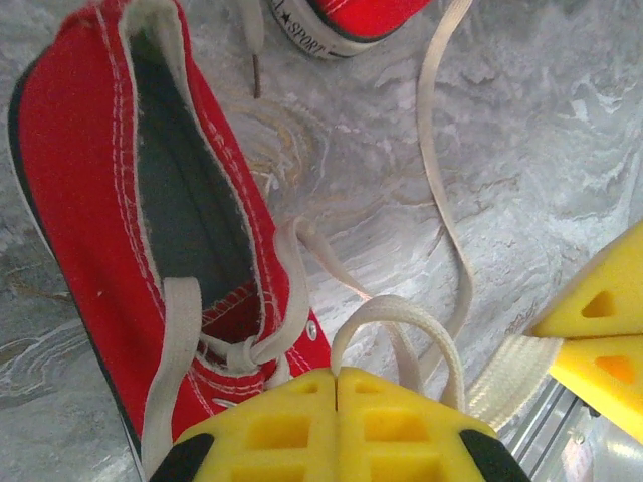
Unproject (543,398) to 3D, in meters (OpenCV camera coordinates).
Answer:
(0.195, 0.141, 0.352)

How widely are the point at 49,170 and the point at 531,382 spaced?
0.407ft

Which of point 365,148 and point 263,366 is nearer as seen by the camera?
point 263,366

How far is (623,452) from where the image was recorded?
47.7cm

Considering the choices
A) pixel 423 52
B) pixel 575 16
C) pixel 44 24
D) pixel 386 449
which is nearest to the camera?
pixel 386 449

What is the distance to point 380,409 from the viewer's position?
7.1 centimetres

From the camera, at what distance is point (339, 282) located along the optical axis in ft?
0.694

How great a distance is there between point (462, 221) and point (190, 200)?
209 mm

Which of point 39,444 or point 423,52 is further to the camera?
point 423,52

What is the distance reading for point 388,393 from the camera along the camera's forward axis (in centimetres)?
7.5

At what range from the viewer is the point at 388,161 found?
0.747ft

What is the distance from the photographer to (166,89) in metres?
0.097

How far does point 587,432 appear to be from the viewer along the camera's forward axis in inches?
16.27

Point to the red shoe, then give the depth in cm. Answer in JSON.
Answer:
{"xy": [80, 201], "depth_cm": 10.1}

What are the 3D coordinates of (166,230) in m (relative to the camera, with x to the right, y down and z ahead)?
(-0.042, -0.003, 0.104)

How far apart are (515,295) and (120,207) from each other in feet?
0.995

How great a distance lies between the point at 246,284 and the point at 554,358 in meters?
0.081

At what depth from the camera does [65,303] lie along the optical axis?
139 millimetres
